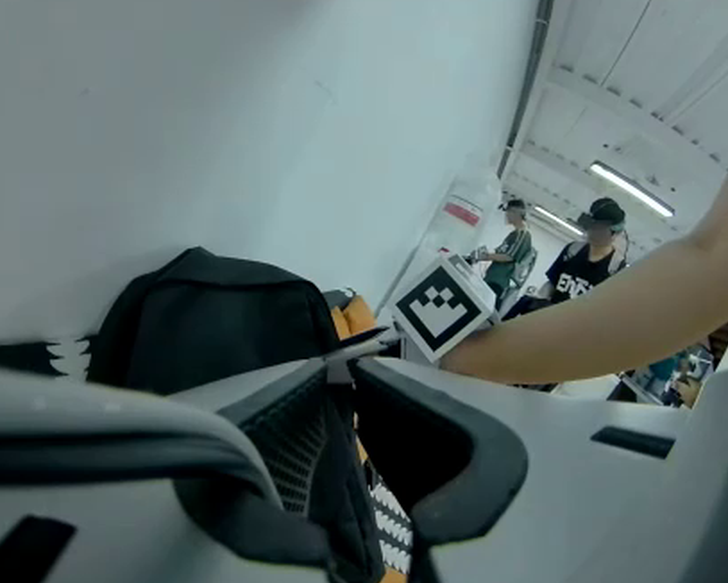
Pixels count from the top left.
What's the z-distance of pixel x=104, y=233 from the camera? 0.178 metres
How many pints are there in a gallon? Eight pints
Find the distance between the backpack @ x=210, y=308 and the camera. 0.249 metres
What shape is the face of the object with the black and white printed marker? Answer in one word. Square
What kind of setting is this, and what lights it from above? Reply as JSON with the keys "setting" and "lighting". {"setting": "indoor workspace", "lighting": "long ceiling lights"}
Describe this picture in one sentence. A tilted view past dark gripper fingers shows a black bag near a pale wall, someone's bare arm reaching in from the right, and people wearing caps in the background.
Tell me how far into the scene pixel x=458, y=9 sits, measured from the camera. 0.410 metres
